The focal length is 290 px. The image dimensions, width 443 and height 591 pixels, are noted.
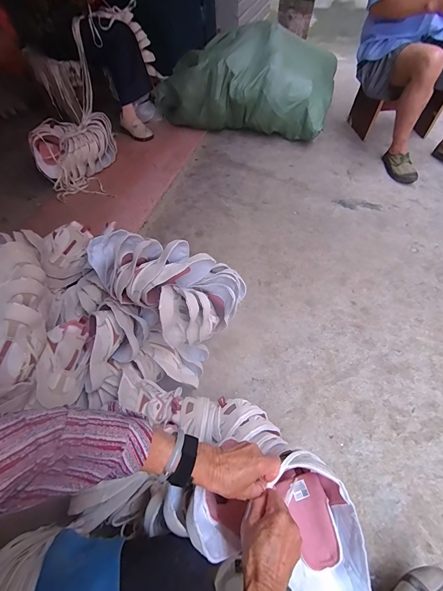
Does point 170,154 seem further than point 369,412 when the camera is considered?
Yes

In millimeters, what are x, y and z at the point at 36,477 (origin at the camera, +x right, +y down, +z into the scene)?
(-194, 191, 299)

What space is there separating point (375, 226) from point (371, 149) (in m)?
0.621

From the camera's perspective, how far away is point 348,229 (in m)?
1.210

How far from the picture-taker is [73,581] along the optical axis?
347mm

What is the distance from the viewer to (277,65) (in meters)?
1.360

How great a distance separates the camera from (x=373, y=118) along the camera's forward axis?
1.557m

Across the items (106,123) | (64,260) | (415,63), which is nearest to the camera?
(64,260)

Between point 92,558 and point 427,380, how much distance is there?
928mm

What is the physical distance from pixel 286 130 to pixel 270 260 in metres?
0.876

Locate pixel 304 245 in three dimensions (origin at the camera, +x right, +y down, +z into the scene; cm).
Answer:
(33.7, -20.2, 115.5)

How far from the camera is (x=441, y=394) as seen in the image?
833mm

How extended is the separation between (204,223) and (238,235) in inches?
6.47

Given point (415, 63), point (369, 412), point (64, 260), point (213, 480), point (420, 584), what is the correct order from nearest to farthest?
1. point (213, 480)
2. point (420, 584)
3. point (369, 412)
4. point (64, 260)
5. point (415, 63)

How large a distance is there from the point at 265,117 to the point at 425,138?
96.8 cm

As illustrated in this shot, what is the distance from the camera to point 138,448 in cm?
35.5

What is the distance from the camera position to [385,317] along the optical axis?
977mm

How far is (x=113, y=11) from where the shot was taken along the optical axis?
1393mm

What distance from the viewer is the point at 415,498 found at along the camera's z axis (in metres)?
0.690

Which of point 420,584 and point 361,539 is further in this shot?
point 420,584

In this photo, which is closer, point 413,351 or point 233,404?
point 233,404

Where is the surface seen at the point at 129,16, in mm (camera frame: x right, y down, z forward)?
(-464, -1411, 1443)

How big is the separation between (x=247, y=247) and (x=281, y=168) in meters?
0.598
